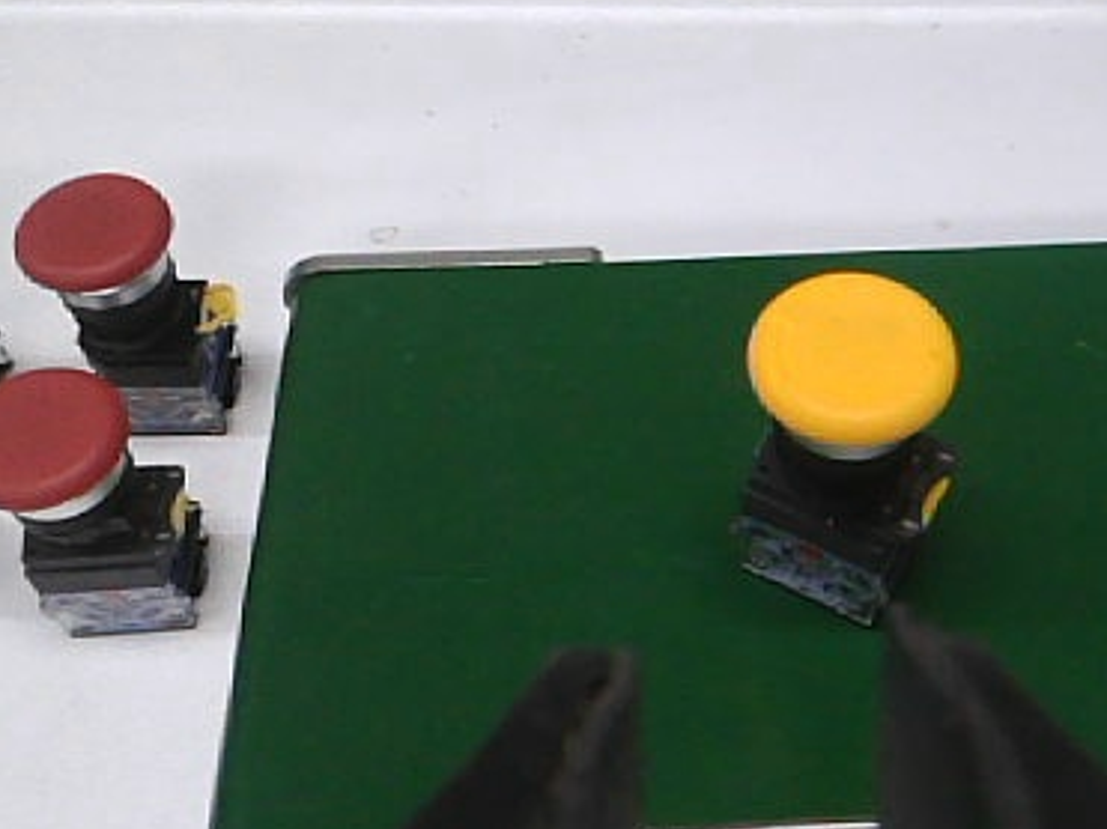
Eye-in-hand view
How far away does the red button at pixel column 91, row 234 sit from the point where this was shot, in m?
Approx. 0.369 meters.

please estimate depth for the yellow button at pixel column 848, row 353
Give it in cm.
Approx. 26.4 centimeters.

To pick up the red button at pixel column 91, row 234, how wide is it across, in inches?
Approx. 1.4 inches.

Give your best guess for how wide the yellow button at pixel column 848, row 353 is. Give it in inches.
Approx. 1.5 inches.

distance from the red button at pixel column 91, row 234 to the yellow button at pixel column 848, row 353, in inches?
Approx. 8.4 inches.

